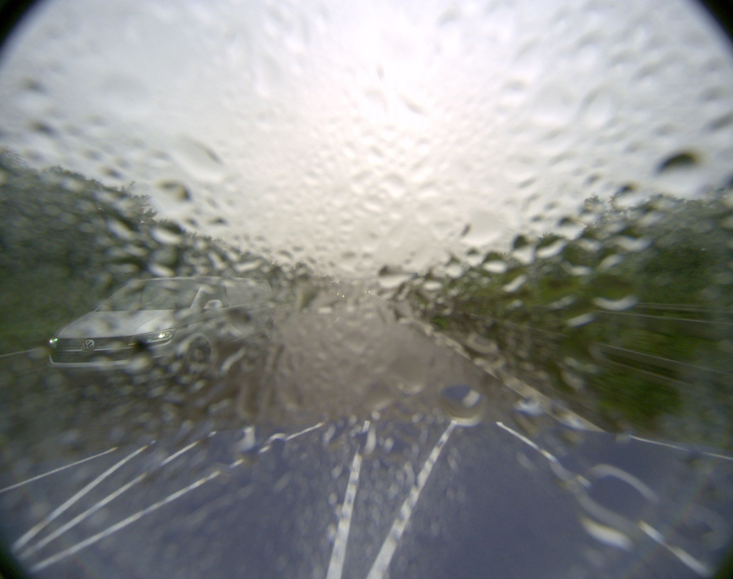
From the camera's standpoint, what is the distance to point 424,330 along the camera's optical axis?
997 cm

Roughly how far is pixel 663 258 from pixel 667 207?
11.8 m

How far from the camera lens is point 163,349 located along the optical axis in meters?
4.07

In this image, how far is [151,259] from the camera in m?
23.9

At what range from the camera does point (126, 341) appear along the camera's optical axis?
12.7ft

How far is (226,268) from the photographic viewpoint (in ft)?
120

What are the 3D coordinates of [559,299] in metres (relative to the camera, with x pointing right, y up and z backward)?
(4.77, -0.17, -6.41)

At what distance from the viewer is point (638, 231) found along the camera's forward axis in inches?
1179

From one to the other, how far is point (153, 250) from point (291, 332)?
2268 cm

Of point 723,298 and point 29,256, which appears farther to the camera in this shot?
point 723,298

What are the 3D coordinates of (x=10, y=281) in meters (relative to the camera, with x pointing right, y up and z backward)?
(-19.45, 0.61, -14.00)

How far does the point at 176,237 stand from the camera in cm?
2867

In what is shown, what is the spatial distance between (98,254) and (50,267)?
266cm

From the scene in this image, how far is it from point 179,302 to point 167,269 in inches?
1041

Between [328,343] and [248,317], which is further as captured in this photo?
[328,343]

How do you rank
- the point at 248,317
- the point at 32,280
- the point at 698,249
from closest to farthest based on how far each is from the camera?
the point at 248,317, the point at 32,280, the point at 698,249

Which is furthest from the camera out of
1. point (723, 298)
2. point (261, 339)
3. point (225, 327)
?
point (723, 298)

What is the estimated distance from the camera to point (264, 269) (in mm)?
50315

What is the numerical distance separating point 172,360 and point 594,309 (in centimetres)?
827

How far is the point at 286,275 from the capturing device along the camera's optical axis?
61.1 metres

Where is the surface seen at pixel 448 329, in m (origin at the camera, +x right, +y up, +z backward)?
(2.99, -1.38, -9.58)

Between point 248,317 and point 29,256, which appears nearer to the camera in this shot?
point 248,317

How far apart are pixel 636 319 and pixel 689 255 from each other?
3165cm
